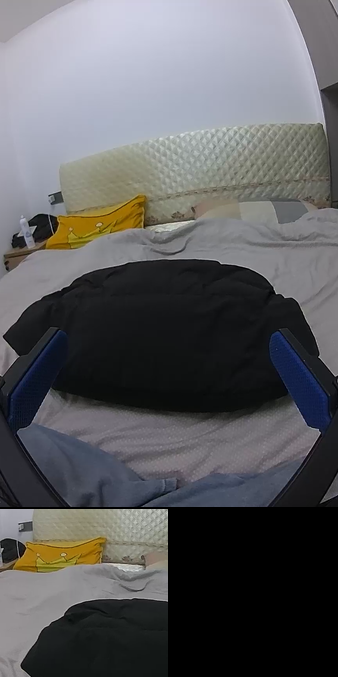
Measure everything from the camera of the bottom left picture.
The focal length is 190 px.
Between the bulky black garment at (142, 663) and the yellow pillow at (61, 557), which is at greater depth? My answer is the yellow pillow.
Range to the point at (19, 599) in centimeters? 85 cm or so.
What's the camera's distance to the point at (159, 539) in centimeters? Somewhere near 126 cm.
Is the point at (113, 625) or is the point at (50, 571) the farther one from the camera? The point at (50, 571), by depth.
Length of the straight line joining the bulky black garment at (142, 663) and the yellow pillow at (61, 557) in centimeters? They're about 107 cm apart.
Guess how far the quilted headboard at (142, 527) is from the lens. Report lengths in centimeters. 127 cm or so.
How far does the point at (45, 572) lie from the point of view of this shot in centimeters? About 120 cm.
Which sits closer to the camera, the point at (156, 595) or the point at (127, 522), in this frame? The point at (156, 595) is the nearer one.
